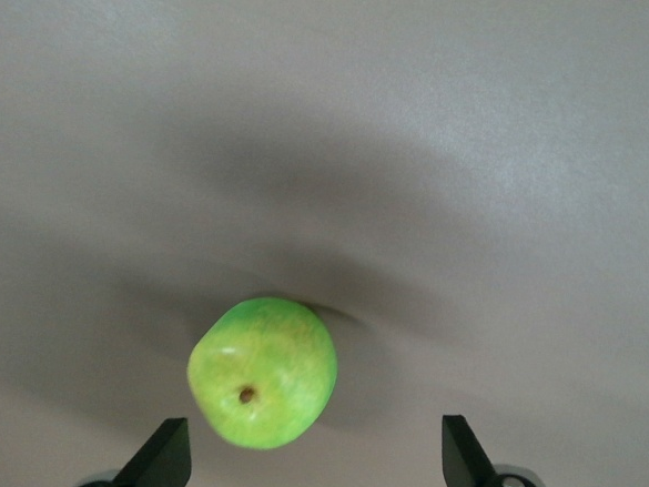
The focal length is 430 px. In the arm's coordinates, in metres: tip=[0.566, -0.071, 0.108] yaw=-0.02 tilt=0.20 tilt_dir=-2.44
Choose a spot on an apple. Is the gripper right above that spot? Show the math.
Apple: pixel (263, 372)
Going straight down, the gripper lands at: (350, 323)
Gap right in the picture ~ -0.034 m
Gap up in the picture ~ -0.001 m
Picture right, in the arm's axes = (cos(yaw), sin(yaw)) = (cos(-0.02), sin(-0.02)) = (1.000, -0.020)
Picture up, in the arm's axes = (-sin(yaw), cos(yaw)) = (0.020, 1.000)
Move = gap right * picture right + gap up * picture up = -0.034 * (1.000, -0.020) + (-0.001) * (0.020, 1.000) = (-0.034, 0.000) m
Goal = tip + move = (0.566, -0.071) + (-0.034, 0.000) = (0.532, -0.071) m
Length of the move = sqrt((-0.034)**2 + 0.000**2) = 0.034 m
Lined up (within 0.02 m)? 0.034 >= 0.02, so no
